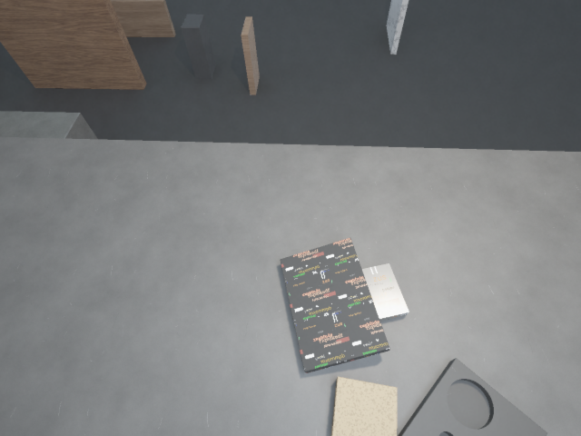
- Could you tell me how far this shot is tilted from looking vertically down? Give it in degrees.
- 33 deg
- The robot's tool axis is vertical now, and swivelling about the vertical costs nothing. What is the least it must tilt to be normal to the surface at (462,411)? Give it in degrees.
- 0 deg
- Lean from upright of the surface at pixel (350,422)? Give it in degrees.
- 90 deg
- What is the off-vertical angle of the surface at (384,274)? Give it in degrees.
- 90 deg
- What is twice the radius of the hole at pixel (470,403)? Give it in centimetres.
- 5 centimeters
